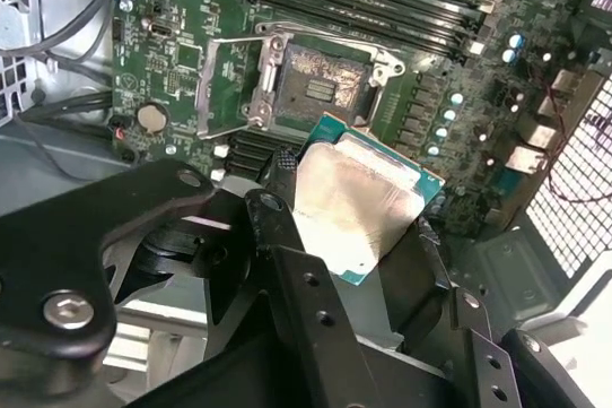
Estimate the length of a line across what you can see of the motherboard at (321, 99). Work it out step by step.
Actual size: about 30.0 cm
Edges: (114, 99), (541, 99)
Size in pixels = 541 - 114 = 427 px
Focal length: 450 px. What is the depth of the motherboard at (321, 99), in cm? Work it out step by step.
Distance from the camera = focal length * actual size / size in pixels = 450 * 30.0 / 427 = 31.6 cm
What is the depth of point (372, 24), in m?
0.29
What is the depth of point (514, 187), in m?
0.34
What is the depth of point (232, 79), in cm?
31.0
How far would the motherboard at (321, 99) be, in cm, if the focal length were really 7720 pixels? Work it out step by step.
Distance from the camera = focal length * actual size / size in pixels = 7720 * 30.0 / 427 = 542.4 cm
